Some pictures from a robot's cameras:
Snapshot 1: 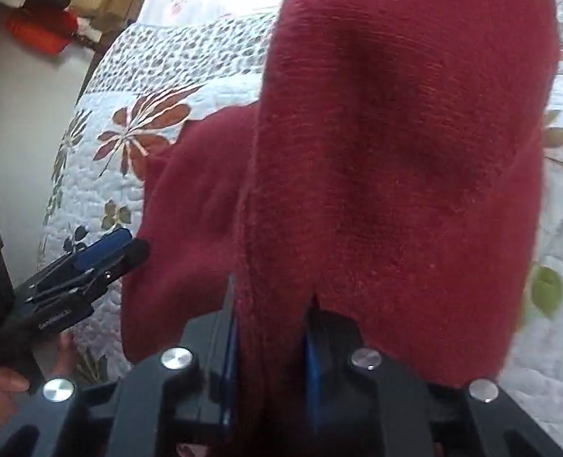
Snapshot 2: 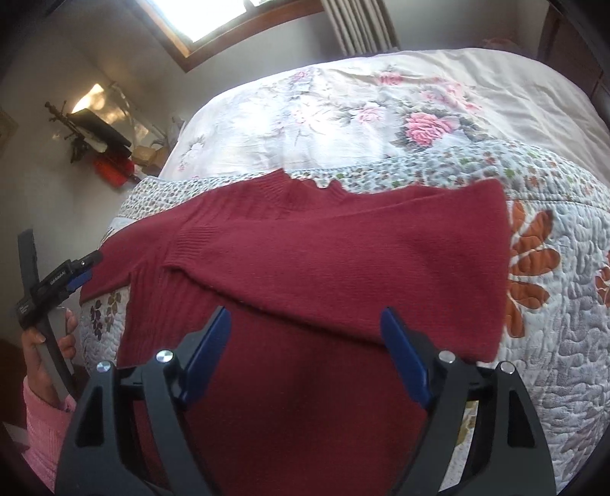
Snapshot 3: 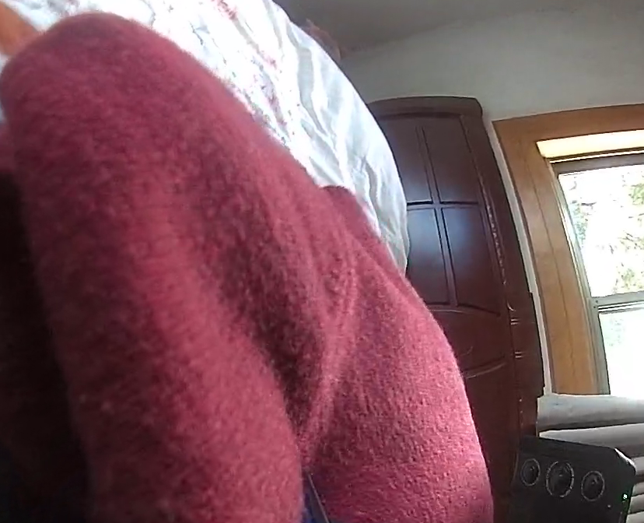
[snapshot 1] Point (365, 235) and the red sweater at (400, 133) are 3.0 cm apart.
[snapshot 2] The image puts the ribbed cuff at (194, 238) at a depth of 29.3 cm.
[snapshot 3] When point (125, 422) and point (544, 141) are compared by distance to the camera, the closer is point (125, 422).
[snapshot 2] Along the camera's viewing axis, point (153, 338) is 24.2 cm out.
